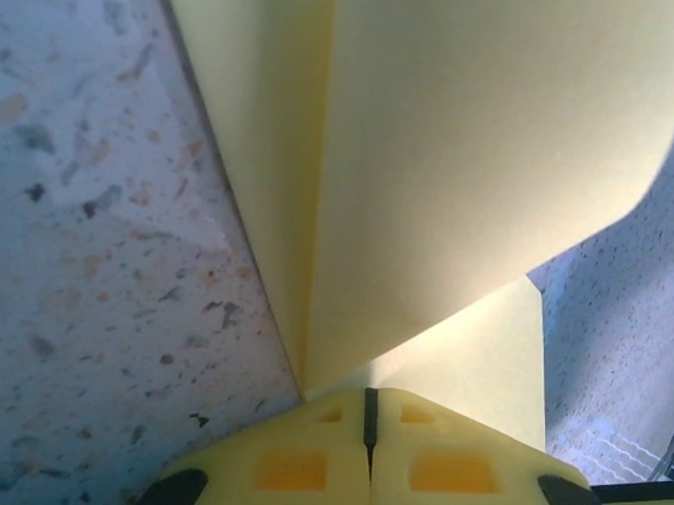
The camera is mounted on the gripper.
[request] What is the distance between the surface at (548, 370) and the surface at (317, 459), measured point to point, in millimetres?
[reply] Approximately 120 mm.
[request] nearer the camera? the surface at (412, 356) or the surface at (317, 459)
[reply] The surface at (317, 459).
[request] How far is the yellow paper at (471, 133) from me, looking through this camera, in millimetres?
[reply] Around 79 mm.
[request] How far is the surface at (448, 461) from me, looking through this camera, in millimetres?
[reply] 72 mm or so.
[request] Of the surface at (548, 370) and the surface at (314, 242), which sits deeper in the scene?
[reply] The farther one is the surface at (548, 370).
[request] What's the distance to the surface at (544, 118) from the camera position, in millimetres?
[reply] The camera is 89 mm from the surface at (544, 118).
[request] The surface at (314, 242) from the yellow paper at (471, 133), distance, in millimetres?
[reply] I get 30 mm.
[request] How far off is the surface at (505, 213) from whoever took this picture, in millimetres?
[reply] About 94 mm from the camera.
